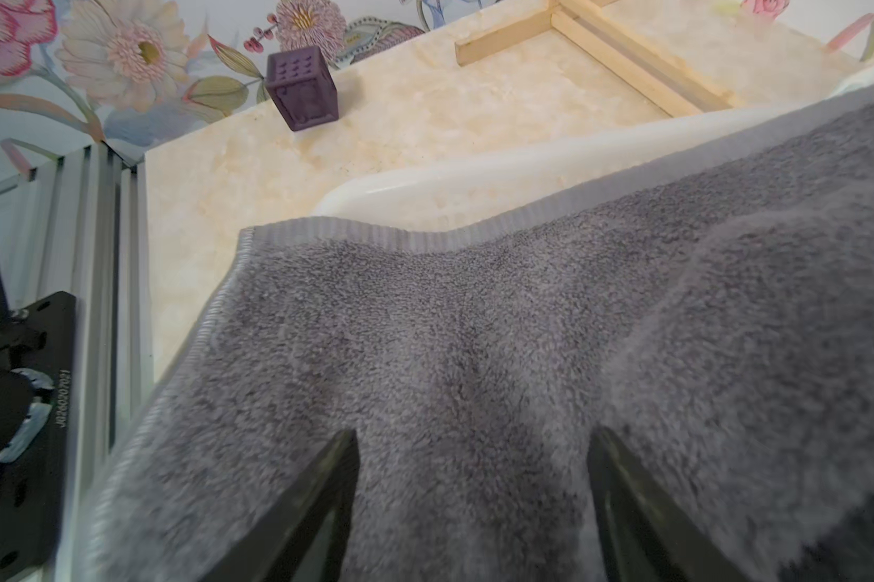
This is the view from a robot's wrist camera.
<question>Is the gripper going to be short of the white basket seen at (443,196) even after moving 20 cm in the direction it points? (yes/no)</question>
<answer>No.</answer>
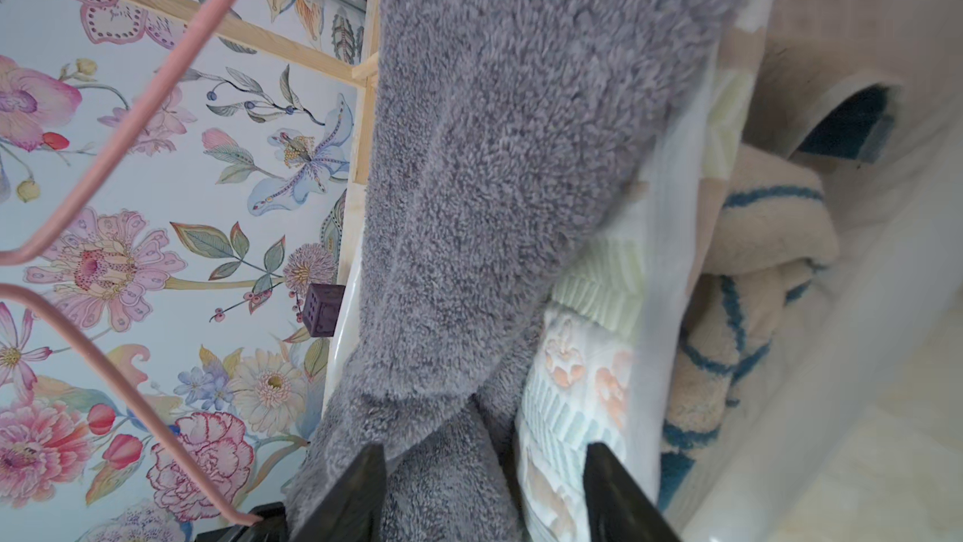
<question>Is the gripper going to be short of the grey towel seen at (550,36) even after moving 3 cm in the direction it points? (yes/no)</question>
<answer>Yes.</answer>
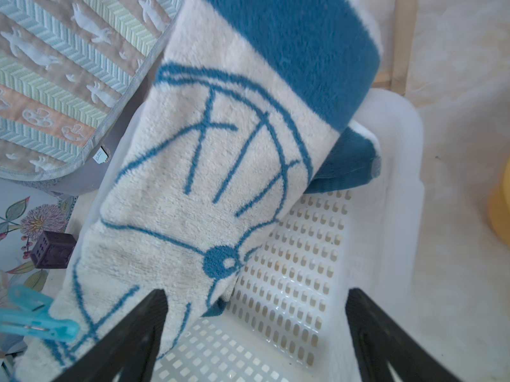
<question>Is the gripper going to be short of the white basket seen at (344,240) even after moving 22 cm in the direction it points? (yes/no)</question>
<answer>No.</answer>
